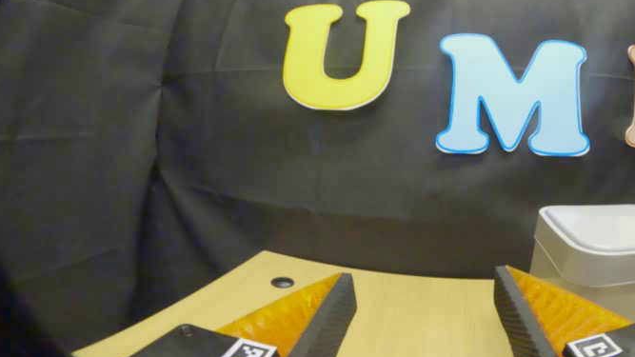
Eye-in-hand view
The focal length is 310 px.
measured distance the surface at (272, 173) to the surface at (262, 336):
0.770 m
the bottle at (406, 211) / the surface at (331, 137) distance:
not in this picture
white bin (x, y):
(607, 256)
